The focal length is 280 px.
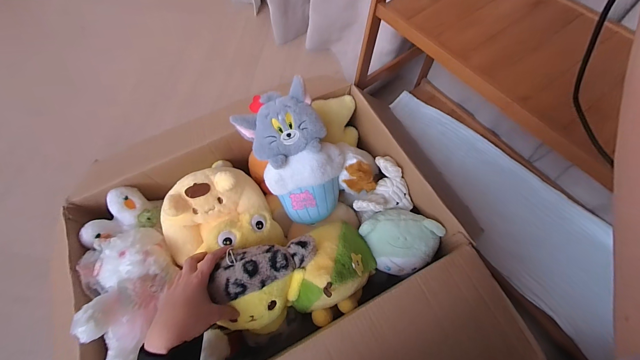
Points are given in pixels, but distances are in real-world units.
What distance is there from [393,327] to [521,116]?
0.363 metres

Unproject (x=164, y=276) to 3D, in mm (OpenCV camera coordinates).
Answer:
(-272, 168, 489)

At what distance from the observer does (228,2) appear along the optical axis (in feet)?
3.814

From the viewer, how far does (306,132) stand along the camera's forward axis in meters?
0.499

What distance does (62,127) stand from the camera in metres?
1.297

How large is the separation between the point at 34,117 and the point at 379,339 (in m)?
1.625

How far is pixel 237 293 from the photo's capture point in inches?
16.25

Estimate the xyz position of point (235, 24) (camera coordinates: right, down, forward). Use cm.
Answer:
(-34.3, -62.9, 113.0)

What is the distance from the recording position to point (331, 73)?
1.032m

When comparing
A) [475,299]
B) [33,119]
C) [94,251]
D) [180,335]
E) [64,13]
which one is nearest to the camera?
[180,335]

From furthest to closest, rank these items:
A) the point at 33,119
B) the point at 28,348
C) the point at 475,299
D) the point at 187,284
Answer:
the point at 33,119, the point at 28,348, the point at 475,299, the point at 187,284

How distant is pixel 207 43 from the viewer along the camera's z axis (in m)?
1.114

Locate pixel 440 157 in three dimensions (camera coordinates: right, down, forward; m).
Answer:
(0.328, -0.062, 0.762)

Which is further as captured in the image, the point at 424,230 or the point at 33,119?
the point at 33,119

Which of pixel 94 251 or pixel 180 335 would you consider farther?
pixel 94 251

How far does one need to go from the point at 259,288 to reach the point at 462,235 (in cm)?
34.8

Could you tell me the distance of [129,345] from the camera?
411 millimetres

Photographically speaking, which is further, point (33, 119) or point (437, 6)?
point (33, 119)

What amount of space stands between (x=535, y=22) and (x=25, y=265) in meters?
1.641

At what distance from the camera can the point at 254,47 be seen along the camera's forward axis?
110.0 cm

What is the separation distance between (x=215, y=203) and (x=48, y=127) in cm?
129.2

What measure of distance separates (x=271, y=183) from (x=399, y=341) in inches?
13.19

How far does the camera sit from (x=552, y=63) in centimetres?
43.3
